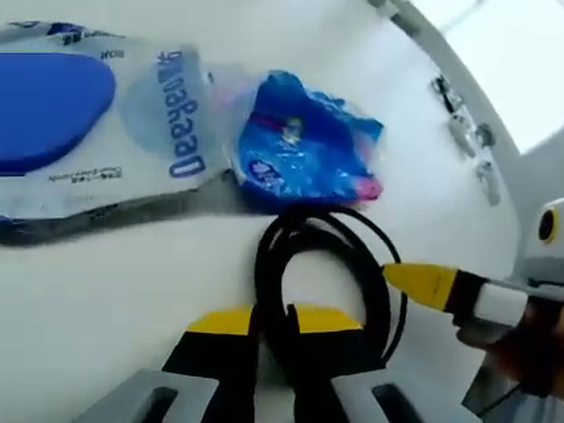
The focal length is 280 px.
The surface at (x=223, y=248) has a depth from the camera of 132 mm.
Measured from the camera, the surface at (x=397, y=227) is 235 mm away.
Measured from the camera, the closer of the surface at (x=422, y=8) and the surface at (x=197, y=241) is the surface at (x=197, y=241).
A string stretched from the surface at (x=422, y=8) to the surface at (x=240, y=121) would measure 2677 mm.
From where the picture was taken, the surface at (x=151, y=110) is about 123 mm away.
